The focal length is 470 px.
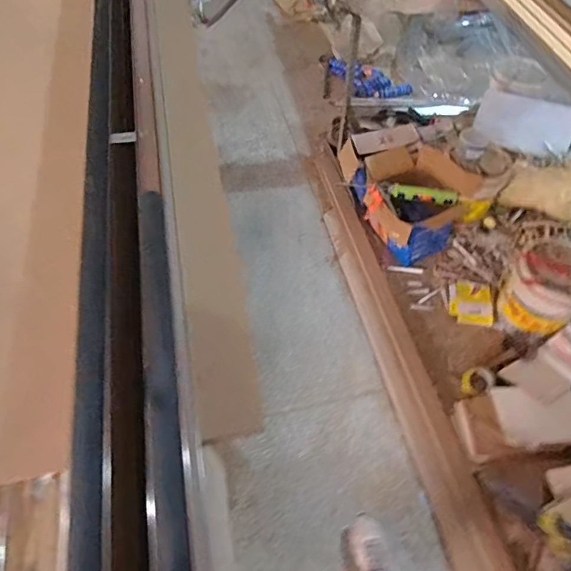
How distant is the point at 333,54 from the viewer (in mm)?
2672

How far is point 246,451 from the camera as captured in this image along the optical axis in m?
1.417

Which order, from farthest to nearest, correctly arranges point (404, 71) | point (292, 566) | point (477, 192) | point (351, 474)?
1. point (404, 71)
2. point (477, 192)
3. point (351, 474)
4. point (292, 566)

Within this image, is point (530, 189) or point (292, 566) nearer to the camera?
point (292, 566)

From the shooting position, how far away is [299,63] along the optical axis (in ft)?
8.260

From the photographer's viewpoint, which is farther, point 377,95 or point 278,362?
point 377,95

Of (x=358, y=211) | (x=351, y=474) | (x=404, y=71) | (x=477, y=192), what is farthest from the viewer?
(x=404, y=71)

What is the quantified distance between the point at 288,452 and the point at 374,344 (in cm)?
49.9

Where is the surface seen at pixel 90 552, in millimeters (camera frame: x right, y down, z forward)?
(-150, 205, 359)

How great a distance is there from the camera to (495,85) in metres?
2.134

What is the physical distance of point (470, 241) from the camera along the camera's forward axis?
6.642 ft

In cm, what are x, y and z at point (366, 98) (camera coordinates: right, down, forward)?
(43.5, -100.8, 250.2)

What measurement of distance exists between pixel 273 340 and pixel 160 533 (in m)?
1.350

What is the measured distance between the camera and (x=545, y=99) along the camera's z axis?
2.053 m

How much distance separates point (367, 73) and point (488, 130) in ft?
2.532

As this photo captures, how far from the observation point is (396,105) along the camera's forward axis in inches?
99.82

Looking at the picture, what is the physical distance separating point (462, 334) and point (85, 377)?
1525mm

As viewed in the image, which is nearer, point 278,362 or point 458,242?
point 278,362

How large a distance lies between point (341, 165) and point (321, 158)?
11.1 cm

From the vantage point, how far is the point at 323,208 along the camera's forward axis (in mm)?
2067

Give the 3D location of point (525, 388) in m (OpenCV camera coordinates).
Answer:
(0.790, 0.340, 1.534)

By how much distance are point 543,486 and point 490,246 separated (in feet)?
3.252

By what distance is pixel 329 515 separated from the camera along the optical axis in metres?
1.364
